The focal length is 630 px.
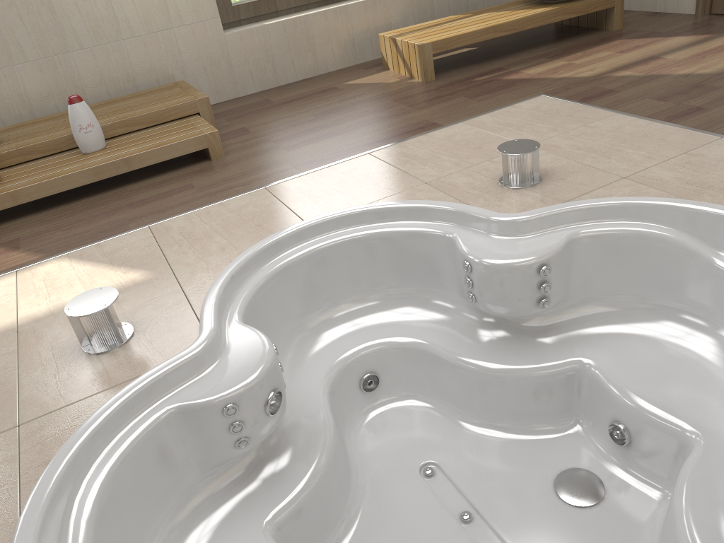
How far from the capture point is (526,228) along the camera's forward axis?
203cm

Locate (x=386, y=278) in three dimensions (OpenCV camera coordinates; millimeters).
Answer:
(91, 28, 2350)

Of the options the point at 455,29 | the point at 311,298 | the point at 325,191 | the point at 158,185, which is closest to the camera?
the point at 311,298

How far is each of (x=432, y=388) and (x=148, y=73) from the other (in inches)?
109

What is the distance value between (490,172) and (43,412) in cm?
171

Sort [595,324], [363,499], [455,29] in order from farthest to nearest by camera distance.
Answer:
[455,29], [595,324], [363,499]

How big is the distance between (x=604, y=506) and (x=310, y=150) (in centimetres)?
197

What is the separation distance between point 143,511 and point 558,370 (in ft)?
4.21

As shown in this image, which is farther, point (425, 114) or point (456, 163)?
point (425, 114)

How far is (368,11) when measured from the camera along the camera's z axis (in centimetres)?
434

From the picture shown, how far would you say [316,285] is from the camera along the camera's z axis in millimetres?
2280

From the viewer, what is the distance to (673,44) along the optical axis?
356 centimetres

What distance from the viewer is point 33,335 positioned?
6.26 feet

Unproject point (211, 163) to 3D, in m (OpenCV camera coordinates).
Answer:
(-0.74, -0.53, 3.06)

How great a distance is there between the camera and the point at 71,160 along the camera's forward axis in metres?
3.00

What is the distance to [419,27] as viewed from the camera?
407 centimetres

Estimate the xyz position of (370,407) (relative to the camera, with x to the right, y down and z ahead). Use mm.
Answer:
(32, 500, 2301)

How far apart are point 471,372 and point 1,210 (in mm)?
2335

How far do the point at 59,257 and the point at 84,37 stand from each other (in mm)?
1860

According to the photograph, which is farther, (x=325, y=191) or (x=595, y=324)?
(x=325, y=191)

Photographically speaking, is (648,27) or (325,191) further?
(648,27)

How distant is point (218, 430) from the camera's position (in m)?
1.63

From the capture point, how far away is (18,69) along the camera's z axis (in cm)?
355
